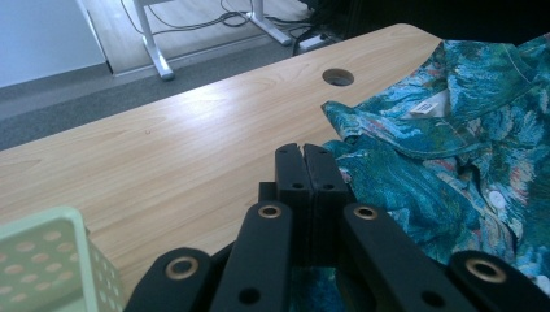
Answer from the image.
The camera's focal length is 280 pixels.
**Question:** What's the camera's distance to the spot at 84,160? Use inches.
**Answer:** I'd estimate 12 in.

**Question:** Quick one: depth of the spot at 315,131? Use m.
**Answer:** About 0.35 m.

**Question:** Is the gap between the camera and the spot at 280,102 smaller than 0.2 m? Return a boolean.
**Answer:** false

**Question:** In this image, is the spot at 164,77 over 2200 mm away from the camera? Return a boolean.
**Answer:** false

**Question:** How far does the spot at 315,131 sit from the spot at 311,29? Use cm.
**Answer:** ~169 cm

